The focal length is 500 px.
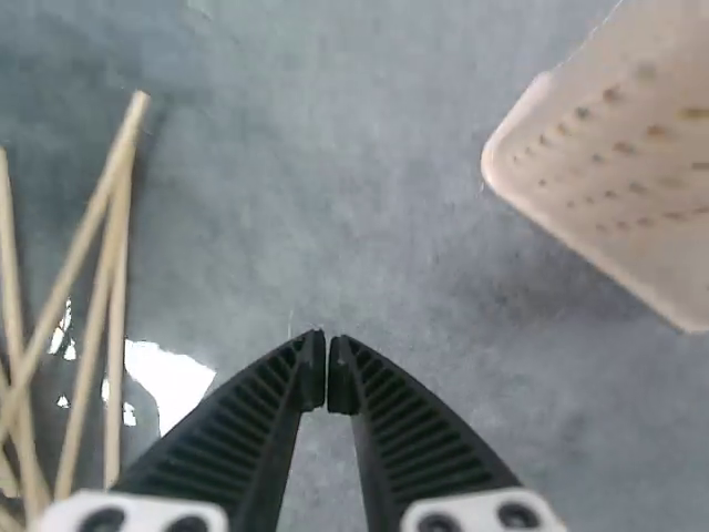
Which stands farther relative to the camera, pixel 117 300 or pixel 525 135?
pixel 117 300

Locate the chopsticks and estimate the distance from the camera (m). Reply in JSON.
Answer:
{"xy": [65, 273], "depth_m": 0.235}

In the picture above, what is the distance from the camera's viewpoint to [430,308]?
23.9cm

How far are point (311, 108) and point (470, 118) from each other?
7.8 cm

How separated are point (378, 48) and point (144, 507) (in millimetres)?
228

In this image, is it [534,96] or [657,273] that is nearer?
[657,273]

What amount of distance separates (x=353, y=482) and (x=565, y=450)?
101mm

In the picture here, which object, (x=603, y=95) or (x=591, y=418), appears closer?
(x=603, y=95)

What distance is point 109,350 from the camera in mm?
233

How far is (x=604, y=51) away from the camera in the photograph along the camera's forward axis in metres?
0.14

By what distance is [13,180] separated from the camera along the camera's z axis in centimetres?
23.7

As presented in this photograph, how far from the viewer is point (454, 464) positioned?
0.09 metres

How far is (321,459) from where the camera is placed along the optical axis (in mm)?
235

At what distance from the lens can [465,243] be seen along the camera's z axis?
0.24 metres

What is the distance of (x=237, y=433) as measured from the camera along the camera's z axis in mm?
93

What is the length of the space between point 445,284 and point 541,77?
0.11 m

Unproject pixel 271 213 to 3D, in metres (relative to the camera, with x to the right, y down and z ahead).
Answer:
(-0.045, -0.026, 0.240)

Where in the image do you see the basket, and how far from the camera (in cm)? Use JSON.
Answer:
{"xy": [620, 188], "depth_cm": 17.1}

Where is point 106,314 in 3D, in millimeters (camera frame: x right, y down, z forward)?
(-122, 22, 237)
